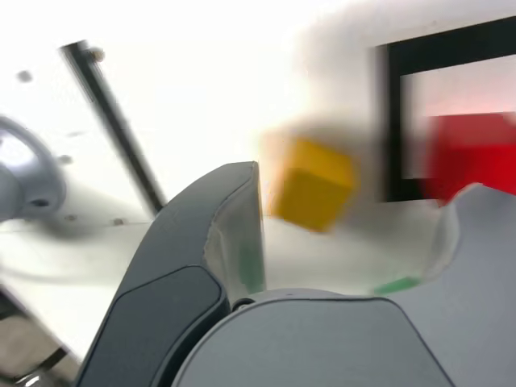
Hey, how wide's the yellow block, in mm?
39 mm
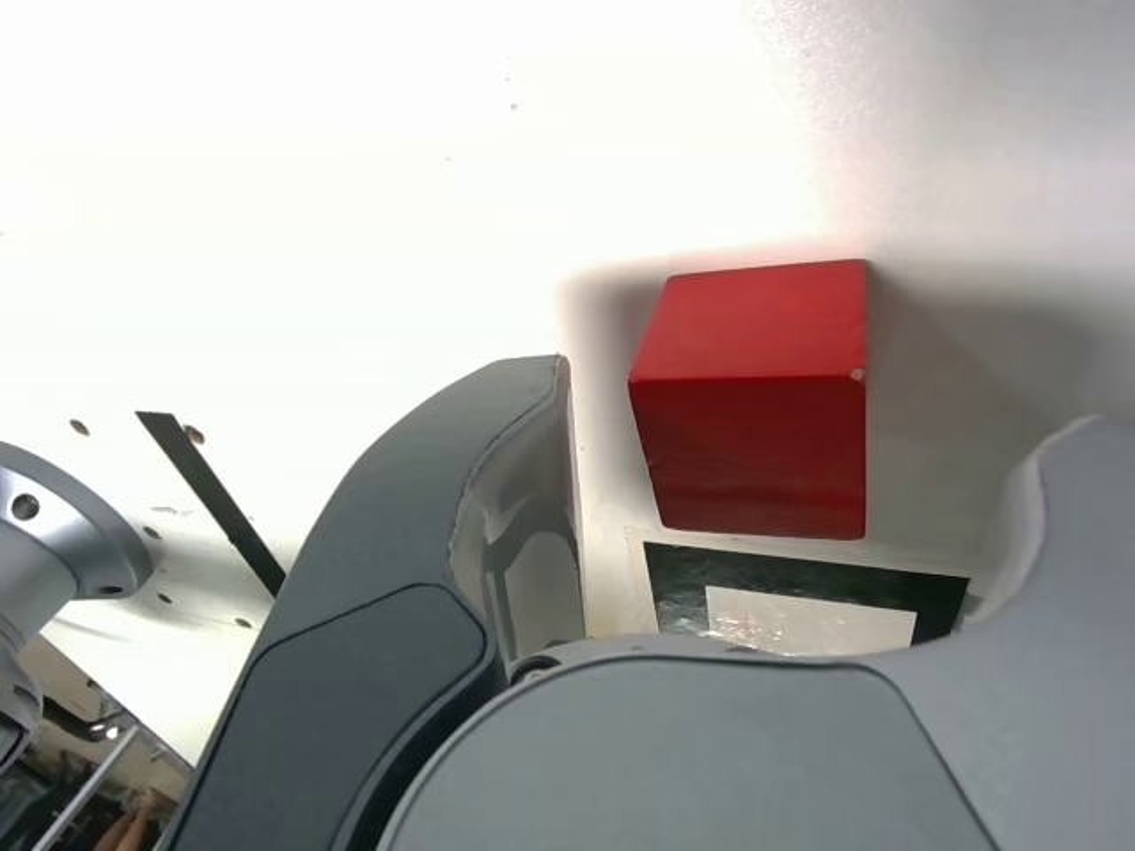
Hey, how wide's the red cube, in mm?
38 mm
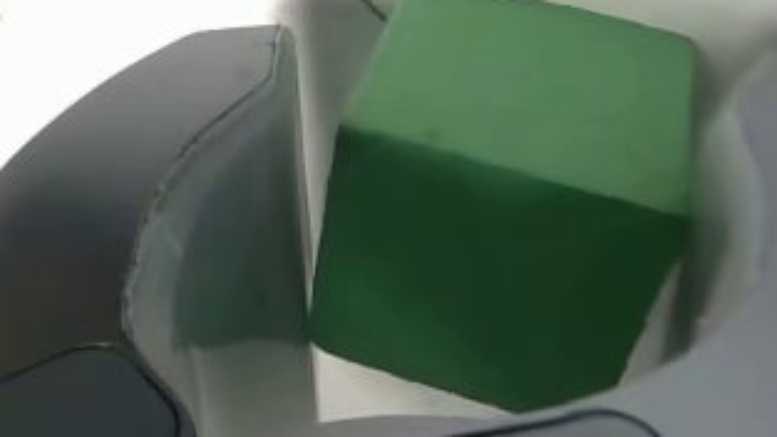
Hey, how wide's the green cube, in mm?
39 mm
